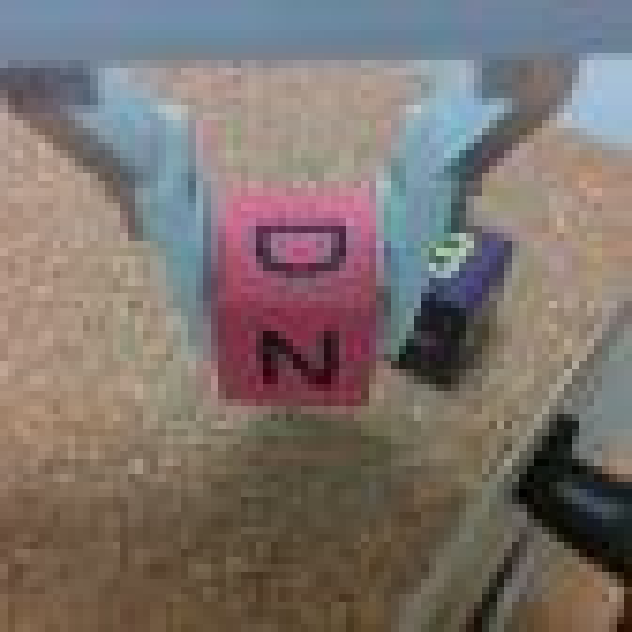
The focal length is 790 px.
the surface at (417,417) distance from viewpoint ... 9.3 inches
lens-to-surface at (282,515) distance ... 8.3 inches
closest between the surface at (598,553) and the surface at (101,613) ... the surface at (101,613)
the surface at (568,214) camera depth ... 11.9 inches
